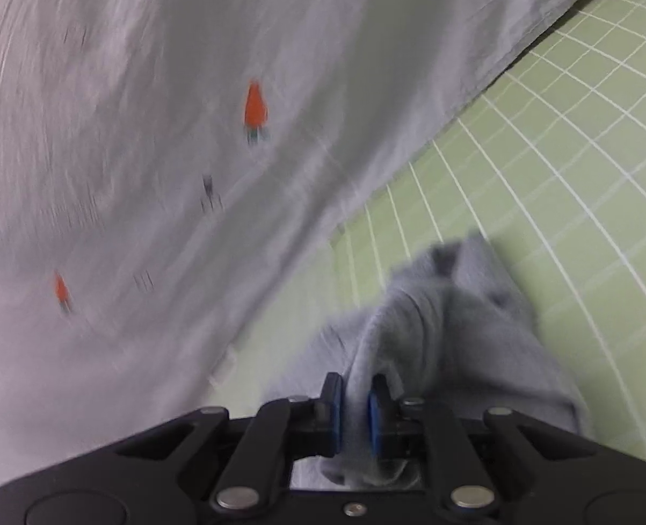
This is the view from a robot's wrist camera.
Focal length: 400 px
Of the pair the surface at (556, 144) and the surface at (250, 428), the one farther out is the surface at (556, 144).
The depth of the surface at (238, 500) is 5 cm.
The surface at (225, 426) lies at roughly 9 cm from the camera.
